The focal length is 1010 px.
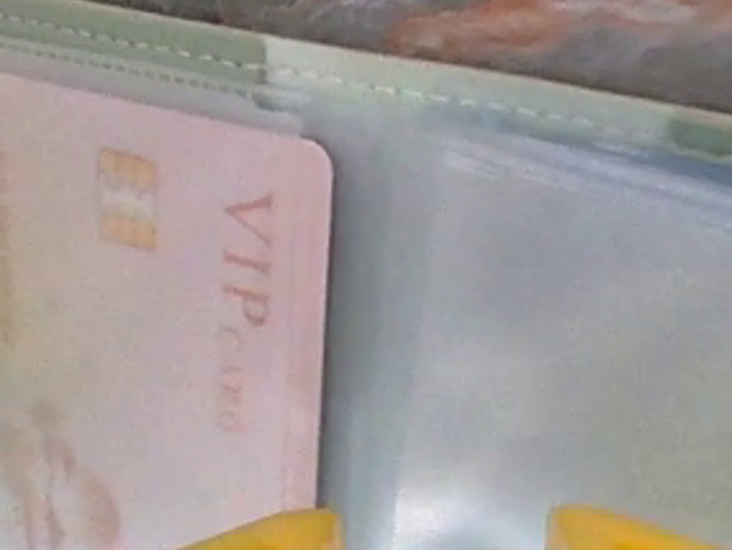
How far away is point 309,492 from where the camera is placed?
0.124 metres

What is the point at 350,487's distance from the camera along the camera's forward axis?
4.93 inches

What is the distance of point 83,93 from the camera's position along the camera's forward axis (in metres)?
0.123

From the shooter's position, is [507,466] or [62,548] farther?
[62,548]

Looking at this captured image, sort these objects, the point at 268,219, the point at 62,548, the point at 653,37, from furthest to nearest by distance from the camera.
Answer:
the point at 62,548, the point at 268,219, the point at 653,37

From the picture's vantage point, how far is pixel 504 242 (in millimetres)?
106

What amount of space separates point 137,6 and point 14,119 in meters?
0.024

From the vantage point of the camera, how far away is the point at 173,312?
0.409ft

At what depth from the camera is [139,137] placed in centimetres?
12.0

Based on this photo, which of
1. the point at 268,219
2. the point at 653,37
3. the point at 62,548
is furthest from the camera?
the point at 62,548

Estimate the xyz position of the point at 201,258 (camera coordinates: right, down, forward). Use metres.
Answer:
(-0.019, -0.002, 0.120)

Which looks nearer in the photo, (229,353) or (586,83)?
(586,83)

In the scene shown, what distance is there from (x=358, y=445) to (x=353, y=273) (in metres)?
0.022

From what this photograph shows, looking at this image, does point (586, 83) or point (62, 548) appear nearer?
point (586, 83)

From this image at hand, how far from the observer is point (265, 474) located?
126mm

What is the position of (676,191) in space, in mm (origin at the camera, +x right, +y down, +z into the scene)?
(30, -8, 96)

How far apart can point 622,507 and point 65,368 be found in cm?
7.4

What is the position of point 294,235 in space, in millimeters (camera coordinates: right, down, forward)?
(-8, -5, 113)

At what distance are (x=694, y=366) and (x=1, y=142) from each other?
0.090 m

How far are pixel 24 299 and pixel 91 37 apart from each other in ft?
0.123

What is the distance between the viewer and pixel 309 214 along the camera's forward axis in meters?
0.111

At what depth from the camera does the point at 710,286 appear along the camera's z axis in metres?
0.098
